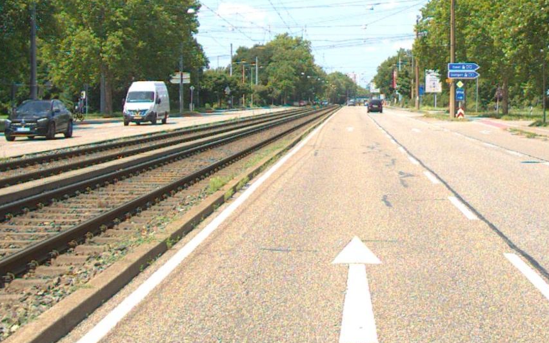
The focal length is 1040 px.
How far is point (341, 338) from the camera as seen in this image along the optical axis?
6.86 meters

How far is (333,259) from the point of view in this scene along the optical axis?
1028 centimetres

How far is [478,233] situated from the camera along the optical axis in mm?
12229

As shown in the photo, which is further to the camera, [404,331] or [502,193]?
[502,193]

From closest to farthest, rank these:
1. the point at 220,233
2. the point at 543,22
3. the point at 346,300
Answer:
the point at 346,300 < the point at 220,233 < the point at 543,22

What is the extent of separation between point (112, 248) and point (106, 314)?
284 centimetres

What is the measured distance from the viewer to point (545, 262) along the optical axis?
10.0 meters

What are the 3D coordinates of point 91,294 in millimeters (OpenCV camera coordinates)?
(-1316, 843, 7808)

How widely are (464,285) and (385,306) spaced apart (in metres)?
1.24

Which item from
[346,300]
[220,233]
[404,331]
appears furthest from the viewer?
[220,233]

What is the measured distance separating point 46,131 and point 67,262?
113 feet

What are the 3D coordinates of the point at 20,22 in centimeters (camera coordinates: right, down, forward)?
(-1858, -1051, 7817)

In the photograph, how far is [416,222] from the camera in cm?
1330

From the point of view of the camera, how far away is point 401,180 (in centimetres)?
1996

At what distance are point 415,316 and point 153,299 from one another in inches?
81.8

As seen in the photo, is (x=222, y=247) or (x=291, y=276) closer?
(x=291, y=276)

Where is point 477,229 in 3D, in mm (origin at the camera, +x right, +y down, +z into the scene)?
(2477, 678, 12609)

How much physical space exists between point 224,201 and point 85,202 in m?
2.42

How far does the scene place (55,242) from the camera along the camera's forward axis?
10.4 m

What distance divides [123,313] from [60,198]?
8.63 metres

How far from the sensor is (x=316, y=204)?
1550 centimetres

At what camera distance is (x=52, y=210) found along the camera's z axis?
597 inches

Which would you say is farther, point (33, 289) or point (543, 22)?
point (543, 22)
